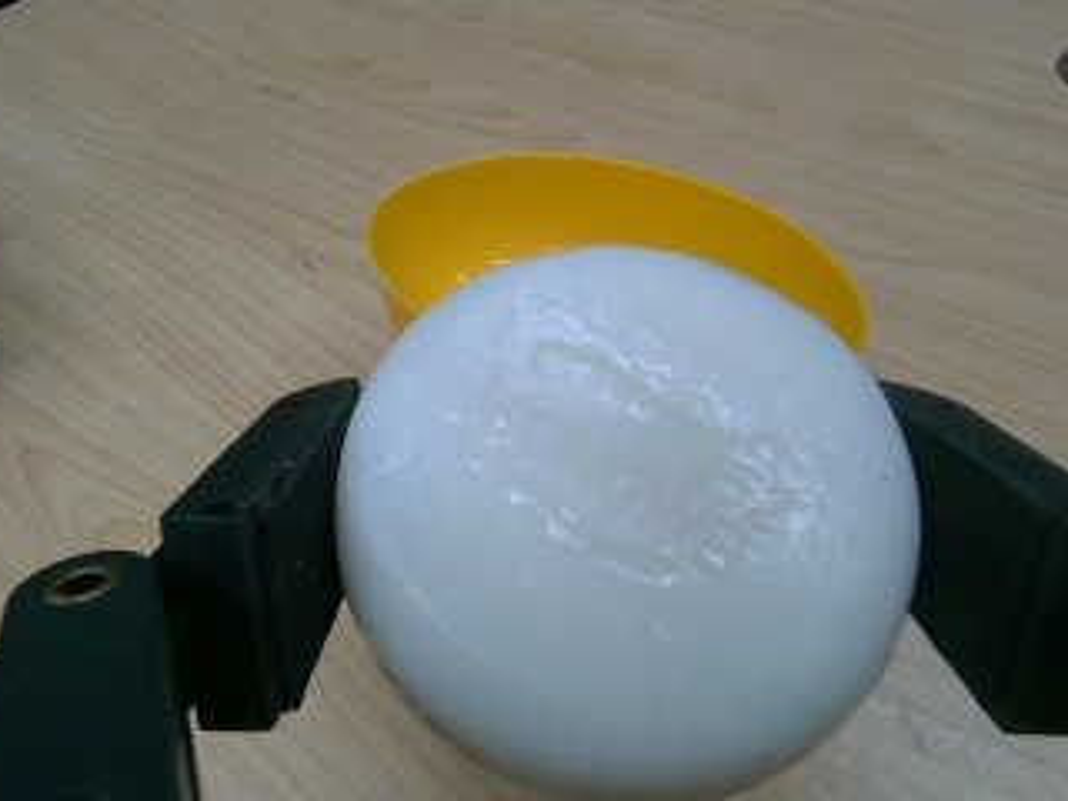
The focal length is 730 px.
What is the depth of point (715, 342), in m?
0.079
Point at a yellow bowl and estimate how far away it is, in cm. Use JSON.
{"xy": [485, 211], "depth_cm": 20.9}
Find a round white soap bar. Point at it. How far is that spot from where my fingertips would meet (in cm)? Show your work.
Where the fingertips would meet: pixel (606, 442), depth ≈ 11.2 cm
Round white soap bar: pixel (632, 505), depth ≈ 7.2 cm
Ahead = object depth − fingertip depth = 7.2 − 11.2 = -4.0 cm
Right of the fingertips ≈ -0.1 cm
Down from the fingertips ≈ 0.4 cm
Straight-line distance = √(ahead² + right² + down²) = √((-4.0)² + (-0.1)² + 0.4²) = 4.0 cm
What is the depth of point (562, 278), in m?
0.084
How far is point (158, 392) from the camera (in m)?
0.235
